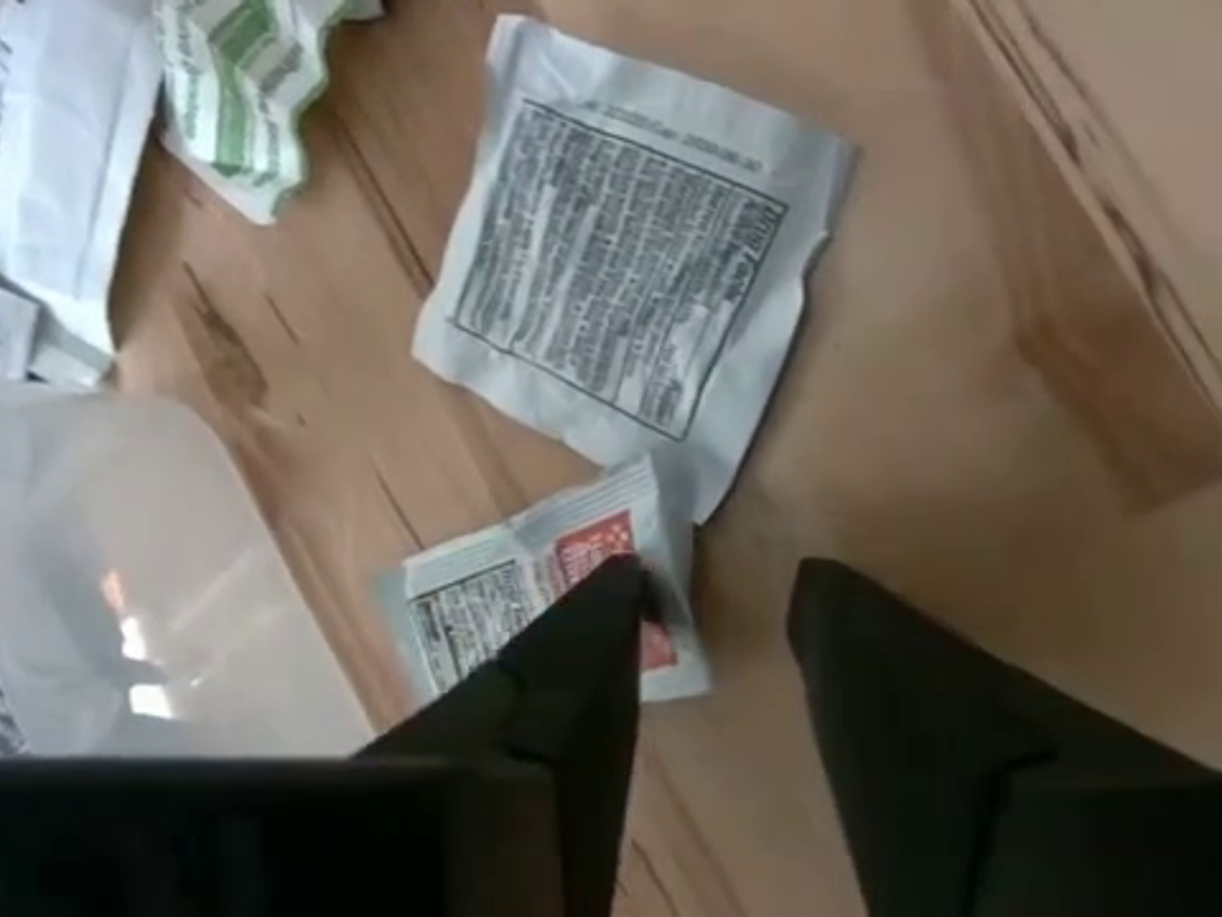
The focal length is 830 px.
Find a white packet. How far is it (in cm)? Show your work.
Pixel: (609, 319)
Opposite edges: (554, 434), (682, 74)
Span in the image = sqrt((682 - 554)^2 + (434 - 74)^2) = 382 px
Physical span ≈ 4.8 cm
Distance = focal length * physical span / span in the image = 830 * 4.8 / 382 = 10.4 cm
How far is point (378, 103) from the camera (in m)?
0.120
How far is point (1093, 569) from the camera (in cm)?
8.8
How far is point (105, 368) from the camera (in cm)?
15.2
